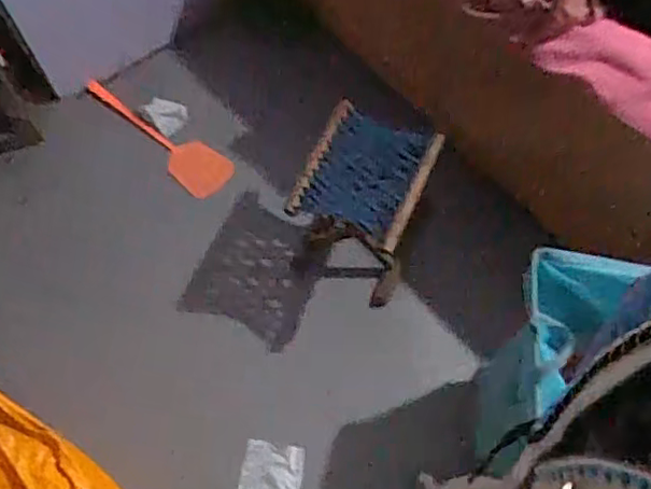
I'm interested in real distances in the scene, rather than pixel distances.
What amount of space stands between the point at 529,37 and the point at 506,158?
0.802 ft

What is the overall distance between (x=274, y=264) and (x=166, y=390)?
53.5cm

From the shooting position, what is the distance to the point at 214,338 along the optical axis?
68.37 inches

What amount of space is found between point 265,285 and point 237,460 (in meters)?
0.592

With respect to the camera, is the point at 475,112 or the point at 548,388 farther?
the point at 475,112

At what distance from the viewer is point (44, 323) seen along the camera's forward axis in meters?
1.764

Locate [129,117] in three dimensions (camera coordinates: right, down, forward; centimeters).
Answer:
(-49.1, -31.5, 170.6)

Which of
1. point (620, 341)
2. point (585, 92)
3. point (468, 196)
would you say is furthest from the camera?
point (468, 196)

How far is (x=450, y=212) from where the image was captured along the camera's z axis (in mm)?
1437

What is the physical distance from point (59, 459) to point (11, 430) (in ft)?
0.279

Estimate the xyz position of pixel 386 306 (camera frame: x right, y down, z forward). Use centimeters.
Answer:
(14.6, 14.8, 154.5)

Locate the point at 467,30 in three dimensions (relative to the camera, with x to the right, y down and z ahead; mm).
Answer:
(254, -378, 1188)

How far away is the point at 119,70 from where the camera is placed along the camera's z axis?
157.0cm

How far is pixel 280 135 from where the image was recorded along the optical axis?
1.624 metres

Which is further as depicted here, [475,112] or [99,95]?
[99,95]

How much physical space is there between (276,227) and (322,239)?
12.1 cm

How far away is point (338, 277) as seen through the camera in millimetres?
1554

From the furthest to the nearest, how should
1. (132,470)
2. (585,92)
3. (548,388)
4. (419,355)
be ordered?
(132,470), (419,355), (585,92), (548,388)

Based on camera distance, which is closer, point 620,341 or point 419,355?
point 620,341

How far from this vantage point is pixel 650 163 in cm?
144.2

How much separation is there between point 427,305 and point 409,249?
7.26 inches

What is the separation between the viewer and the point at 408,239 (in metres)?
1.439

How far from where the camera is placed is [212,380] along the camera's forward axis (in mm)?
1777
